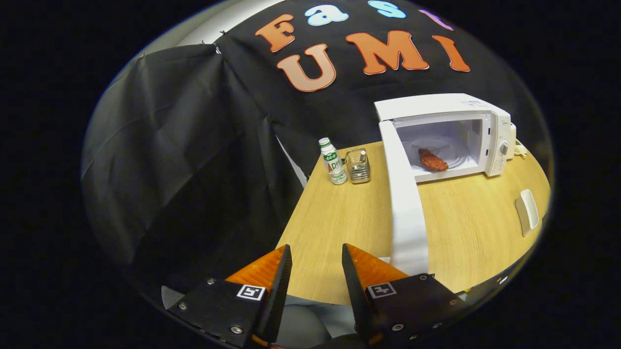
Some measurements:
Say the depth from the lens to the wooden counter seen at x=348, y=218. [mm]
roughly 451 millimeters

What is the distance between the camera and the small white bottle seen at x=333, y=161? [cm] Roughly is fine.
roughly 55 centimeters

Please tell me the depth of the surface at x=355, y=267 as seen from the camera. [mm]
roughly 97 millimeters

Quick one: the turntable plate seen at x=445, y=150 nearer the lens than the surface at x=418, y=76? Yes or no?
yes

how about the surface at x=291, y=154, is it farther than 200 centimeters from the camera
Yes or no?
no

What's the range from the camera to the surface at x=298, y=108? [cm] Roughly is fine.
roughly 87 centimeters

